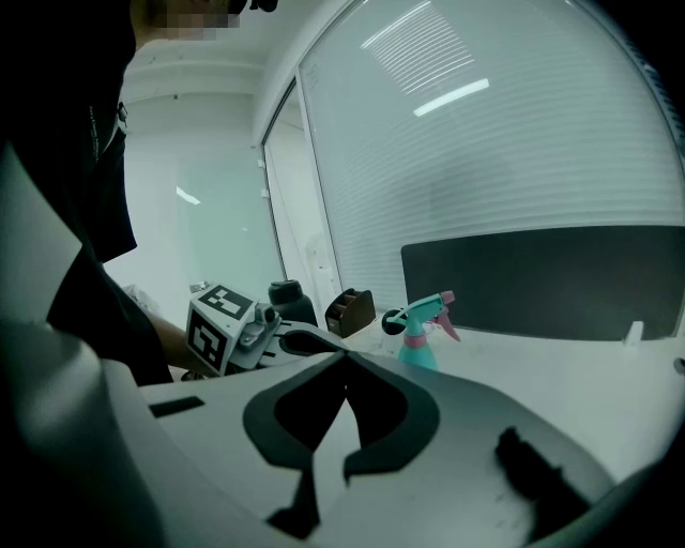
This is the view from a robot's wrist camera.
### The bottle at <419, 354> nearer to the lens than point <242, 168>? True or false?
true

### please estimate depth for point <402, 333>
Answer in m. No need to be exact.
0.34 meters

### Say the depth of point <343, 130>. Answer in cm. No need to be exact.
57 centimeters

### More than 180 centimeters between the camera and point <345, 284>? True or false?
false

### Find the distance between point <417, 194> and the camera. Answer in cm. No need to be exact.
44 centimeters

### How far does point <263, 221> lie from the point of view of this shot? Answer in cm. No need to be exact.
161 centimeters

